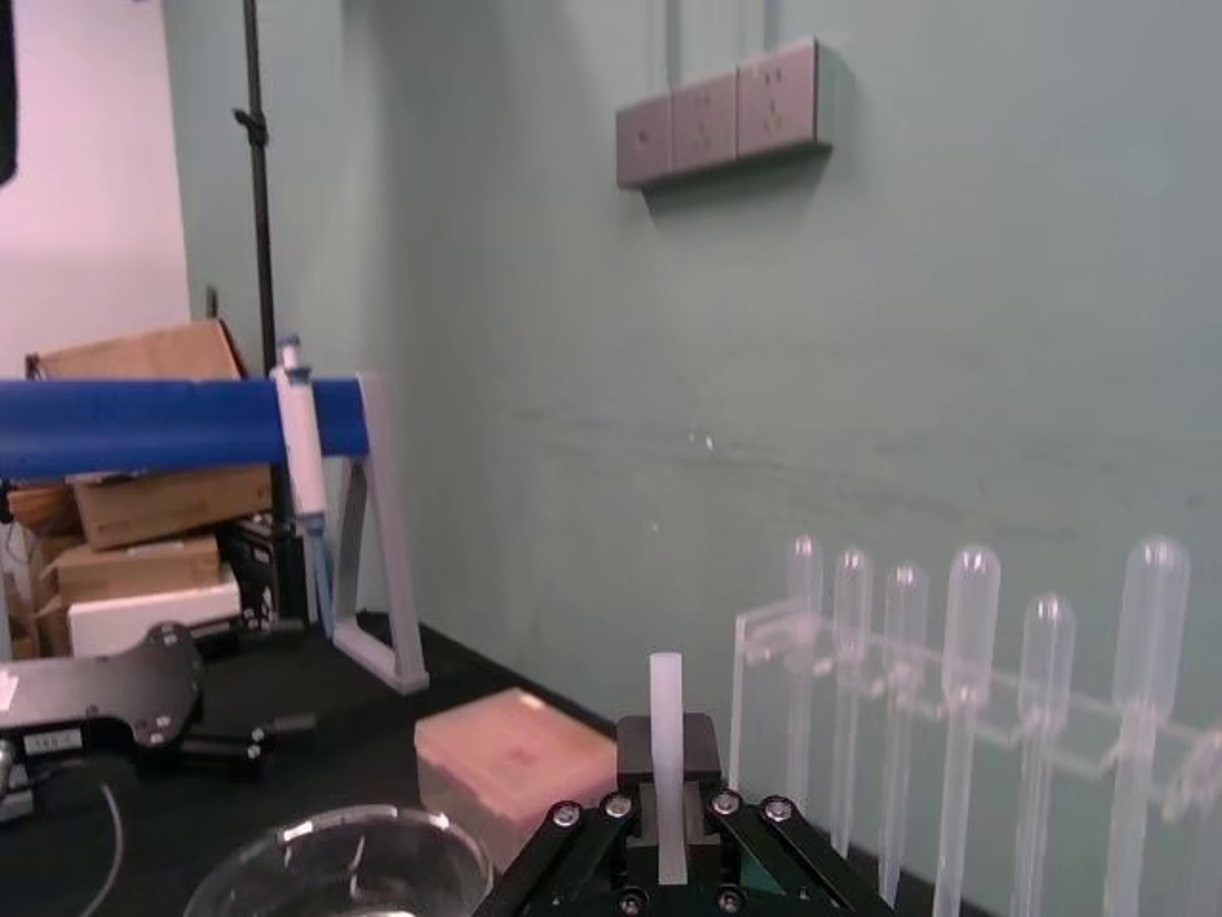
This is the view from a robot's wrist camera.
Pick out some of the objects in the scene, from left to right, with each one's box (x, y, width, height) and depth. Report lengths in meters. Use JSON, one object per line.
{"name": "brown cardboard box", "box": [25, 533, 59, 76], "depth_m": 1.674}
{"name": "brown cardboard box", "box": [27, 321, 244, 229], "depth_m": 1.601}
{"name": "brown cardboard box", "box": [34, 596, 39, 61], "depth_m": 1.477}
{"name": "brown cardboard box", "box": [44, 535, 176, 71], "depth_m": 1.504}
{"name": "white box", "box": [67, 567, 174, 90], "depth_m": 1.464}
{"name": "clear glass bowl", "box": [185, 806, 310, 111], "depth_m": 0.286}
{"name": "black metal pole", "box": [235, 0, 53, 523], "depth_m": 0.992}
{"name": "grey power outlet", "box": [617, 96, 55, 91], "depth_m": 0.820}
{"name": "grey power outlet", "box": [672, 73, 65, 101], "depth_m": 0.757}
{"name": "clear acrylic rack", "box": [729, 550, 493, 367], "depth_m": 0.302}
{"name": "grey power outlet", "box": [737, 40, 95, 119], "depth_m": 0.688}
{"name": "clear plastic pipette", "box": [785, 535, 38, 277], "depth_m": 0.295}
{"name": "clear plastic pipette", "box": [831, 548, 42, 308], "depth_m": 0.278}
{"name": "clear plastic pipette", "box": [878, 565, 50, 341], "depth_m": 0.254}
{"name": "clear plastic pipette", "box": [932, 546, 69, 371], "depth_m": 0.232}
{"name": "clear plastic pipette", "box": [1010, 594, 65, 323], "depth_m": 0.220}
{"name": "clear plastic pipette", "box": [1104, 537, 86, 380], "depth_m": 0.206}

